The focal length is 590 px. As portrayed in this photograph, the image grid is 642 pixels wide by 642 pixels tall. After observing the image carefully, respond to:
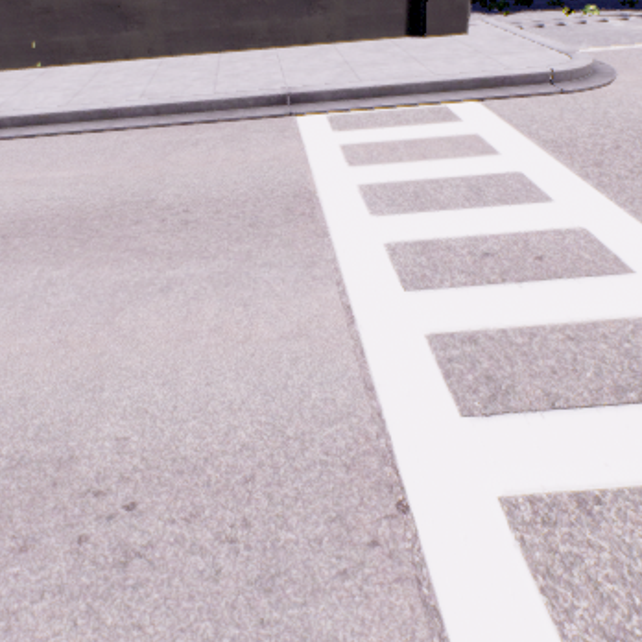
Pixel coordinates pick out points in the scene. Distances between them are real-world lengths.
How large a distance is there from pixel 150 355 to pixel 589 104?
775 centimetres

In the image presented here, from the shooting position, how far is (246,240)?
5669mm

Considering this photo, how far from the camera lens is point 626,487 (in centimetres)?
339

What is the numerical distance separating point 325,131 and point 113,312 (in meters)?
4.79

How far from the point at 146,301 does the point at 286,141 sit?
13.4 ft

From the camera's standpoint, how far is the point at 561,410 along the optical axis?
3.83 m

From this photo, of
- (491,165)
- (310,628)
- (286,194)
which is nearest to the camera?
(310,628)

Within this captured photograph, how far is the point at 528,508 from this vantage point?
10.8 feet

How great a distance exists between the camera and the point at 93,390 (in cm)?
399

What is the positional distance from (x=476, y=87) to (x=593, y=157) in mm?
3082

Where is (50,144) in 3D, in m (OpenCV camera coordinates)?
(-4.11, -2.67, 8.30)

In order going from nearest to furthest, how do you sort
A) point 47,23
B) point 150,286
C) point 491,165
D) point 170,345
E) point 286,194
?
point 170,345
point 150,286
point 286,194
point 491,165
point 47,23

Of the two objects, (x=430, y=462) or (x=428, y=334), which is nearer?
(x=430, y=462)

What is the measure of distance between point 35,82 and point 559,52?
9943 millimetres

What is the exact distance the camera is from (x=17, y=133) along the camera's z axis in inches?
338

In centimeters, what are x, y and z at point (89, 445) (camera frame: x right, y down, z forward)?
(-143, 74, 360)

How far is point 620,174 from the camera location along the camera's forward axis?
6.71 meters

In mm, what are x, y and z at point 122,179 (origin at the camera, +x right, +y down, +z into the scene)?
(-2519, -1792, 7058)

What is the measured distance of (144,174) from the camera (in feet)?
23.6

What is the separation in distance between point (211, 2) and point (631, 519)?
39.3 feet

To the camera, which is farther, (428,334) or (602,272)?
(602,272)

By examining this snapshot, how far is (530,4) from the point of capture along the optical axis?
16.1m

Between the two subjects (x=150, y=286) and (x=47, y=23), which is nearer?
(x=150, y=286)
